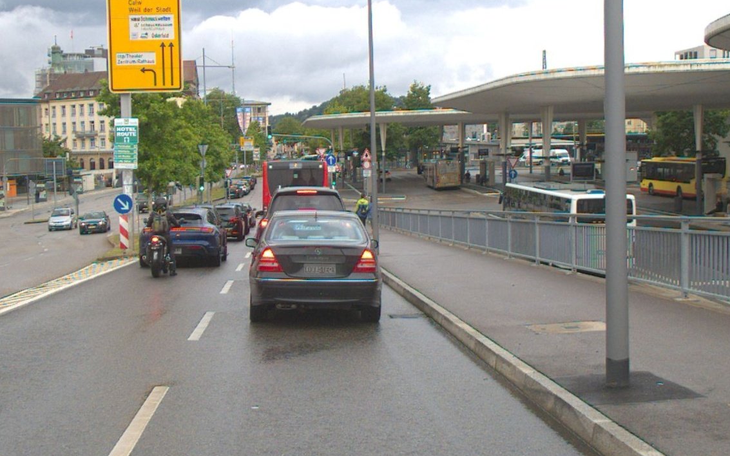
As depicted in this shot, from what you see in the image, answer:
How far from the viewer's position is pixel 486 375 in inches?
372

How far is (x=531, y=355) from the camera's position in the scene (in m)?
9.39

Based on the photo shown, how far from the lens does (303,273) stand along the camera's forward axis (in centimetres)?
1261

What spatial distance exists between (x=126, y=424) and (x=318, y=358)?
11.4 feet

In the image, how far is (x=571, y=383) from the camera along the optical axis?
26.0 feet

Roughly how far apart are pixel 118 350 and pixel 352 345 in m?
2.46

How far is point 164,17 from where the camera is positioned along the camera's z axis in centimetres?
3231

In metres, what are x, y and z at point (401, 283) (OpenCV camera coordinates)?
(0.62, 0.93, 18.29)

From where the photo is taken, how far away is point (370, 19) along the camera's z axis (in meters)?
27.5

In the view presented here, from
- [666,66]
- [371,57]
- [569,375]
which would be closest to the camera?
[569,375]

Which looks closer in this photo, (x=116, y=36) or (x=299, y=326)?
(x=299, y=326)

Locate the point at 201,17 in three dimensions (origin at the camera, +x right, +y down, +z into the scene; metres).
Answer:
(-5.13, -6.31, 32.28)

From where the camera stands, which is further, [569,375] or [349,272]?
[349,272]

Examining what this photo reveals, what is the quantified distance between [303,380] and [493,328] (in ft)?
9.99

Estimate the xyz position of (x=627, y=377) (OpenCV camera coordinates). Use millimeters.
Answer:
(1888, 1025, 7640)

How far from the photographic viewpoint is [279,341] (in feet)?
37.7

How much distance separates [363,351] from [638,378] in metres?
3.57

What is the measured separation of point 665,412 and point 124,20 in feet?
92.0

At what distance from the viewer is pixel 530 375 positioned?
8.68 metres

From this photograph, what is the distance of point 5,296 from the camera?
60.0 ft

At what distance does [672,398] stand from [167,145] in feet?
155

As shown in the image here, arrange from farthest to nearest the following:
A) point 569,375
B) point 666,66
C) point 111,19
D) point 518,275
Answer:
point 666,66 > point 111,19 > point 518,275 > point 569,375

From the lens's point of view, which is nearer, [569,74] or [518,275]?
[518,275]
